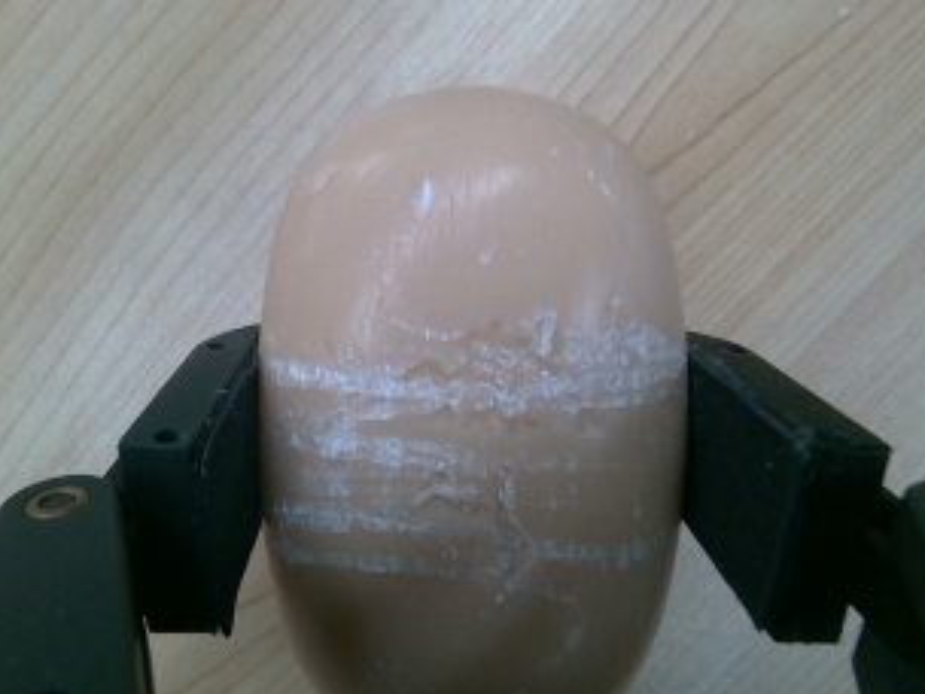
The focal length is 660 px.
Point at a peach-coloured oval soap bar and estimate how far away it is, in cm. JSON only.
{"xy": [473, 342], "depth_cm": 7.0}
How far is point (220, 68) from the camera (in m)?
0.130
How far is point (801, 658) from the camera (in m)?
0.125
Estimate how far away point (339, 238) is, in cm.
7.3
